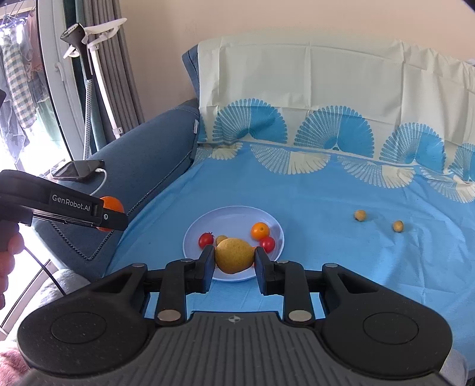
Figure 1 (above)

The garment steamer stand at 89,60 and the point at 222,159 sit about 69.4 centimetres from each other.
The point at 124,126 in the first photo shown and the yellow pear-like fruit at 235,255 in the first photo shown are 110.7 centimetres apart.
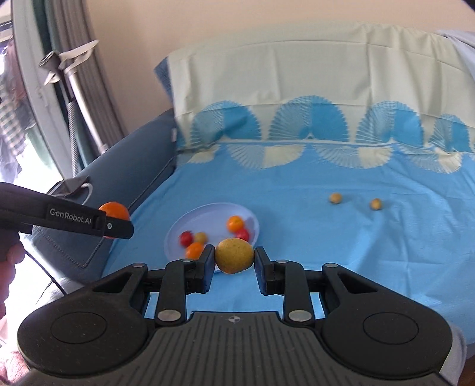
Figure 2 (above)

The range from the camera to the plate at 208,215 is 51.4 centimetres.
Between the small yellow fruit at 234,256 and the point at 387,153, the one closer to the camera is the small yellow fruit at 234,256.
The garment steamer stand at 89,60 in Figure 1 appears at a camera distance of 60.8 centimetres.
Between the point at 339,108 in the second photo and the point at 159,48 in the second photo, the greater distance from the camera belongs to the point at 159,48 in the second photo.
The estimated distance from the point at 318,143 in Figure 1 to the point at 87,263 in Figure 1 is 71.9 centimetres.
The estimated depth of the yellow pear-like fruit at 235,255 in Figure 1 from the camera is 12.5 centimetres.
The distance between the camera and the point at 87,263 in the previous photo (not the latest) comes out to 35.2 centimetres.
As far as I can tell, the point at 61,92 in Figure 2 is 70.3 centimetres from the camera.
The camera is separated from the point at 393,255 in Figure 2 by 31.6 centimetres.
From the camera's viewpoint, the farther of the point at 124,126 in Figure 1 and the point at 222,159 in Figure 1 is the point at 124,126 in Figure 1.
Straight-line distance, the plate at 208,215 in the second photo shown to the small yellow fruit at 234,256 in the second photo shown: 39.4 centimetres.
